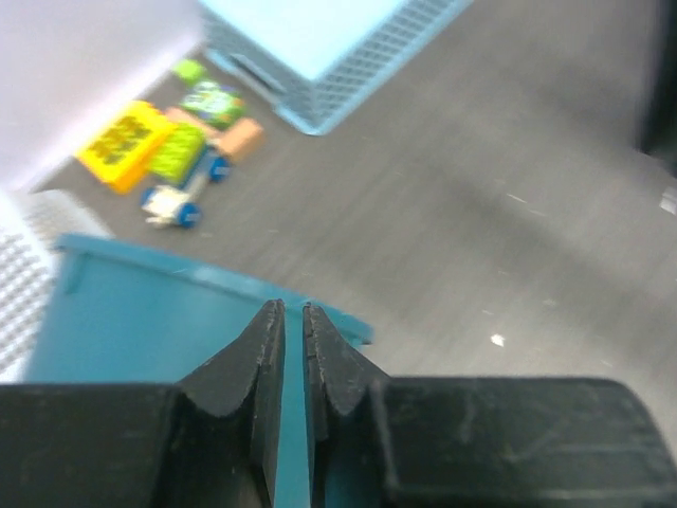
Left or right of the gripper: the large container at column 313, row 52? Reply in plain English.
From the hand's current position, the large container at column 313, row 52 is to the right.
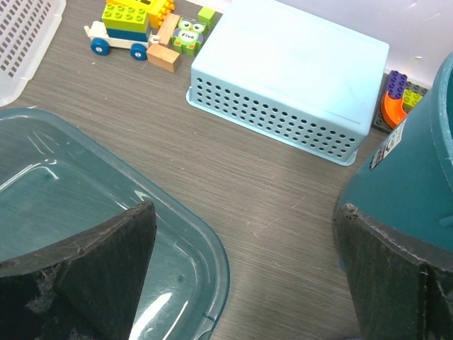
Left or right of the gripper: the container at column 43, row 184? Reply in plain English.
From the hand's current position, the container at column 43, row 184 is to the left.
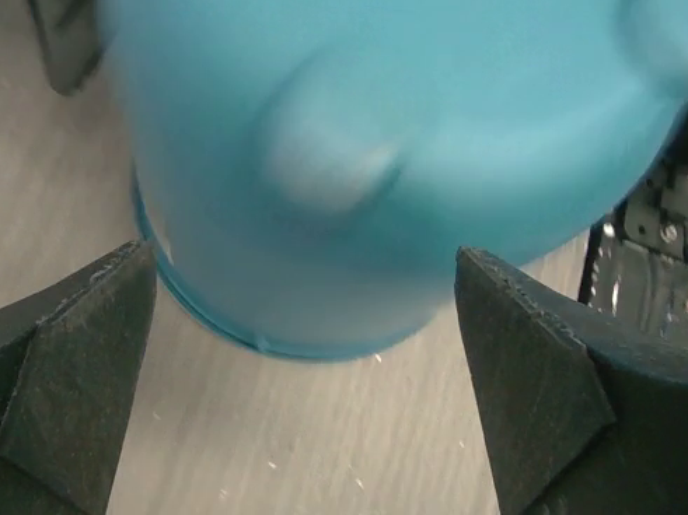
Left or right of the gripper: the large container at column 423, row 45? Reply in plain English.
From the hand's current position, the large container at column 423, row 45 is to the right.
